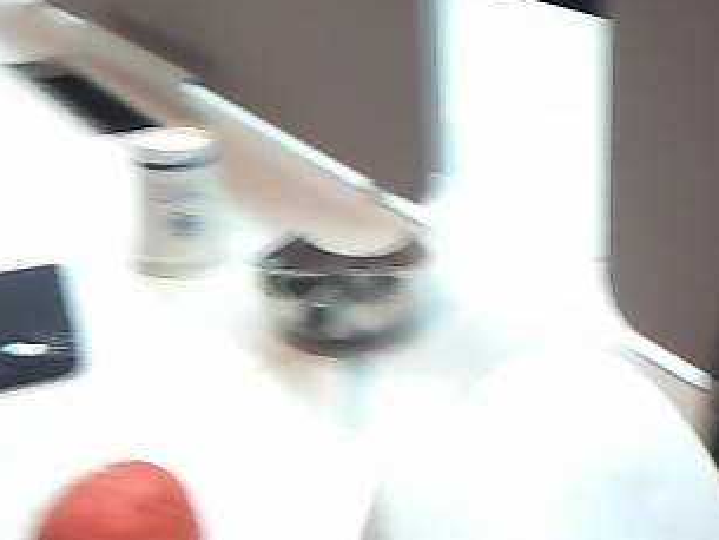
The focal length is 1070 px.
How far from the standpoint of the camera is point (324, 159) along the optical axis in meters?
1.08

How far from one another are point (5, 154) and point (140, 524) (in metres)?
0.72

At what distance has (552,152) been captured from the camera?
3.560ft

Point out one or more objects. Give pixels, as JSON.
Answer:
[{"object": "tissue", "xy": [531, 519]}]

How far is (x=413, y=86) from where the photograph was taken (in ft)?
2.74

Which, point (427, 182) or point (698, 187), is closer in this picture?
point (698, 187)

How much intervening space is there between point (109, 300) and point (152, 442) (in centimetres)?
19.4

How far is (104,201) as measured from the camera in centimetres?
98.5

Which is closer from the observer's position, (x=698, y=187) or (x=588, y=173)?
(x=698, y=187)

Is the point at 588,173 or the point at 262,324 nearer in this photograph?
the point at 262,324

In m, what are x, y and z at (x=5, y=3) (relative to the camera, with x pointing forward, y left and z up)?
(1.821, 0.568, 0.435)

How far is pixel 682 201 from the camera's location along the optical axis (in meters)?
0.60

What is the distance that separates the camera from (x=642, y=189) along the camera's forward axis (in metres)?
0.63

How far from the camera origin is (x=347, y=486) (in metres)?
0.59

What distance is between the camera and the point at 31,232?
927 millimetres

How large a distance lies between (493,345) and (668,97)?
0.21 m

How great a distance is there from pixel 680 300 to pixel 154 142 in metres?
0.41

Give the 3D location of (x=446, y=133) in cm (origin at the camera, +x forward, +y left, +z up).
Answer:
(84.6, -6.8, 10.8)
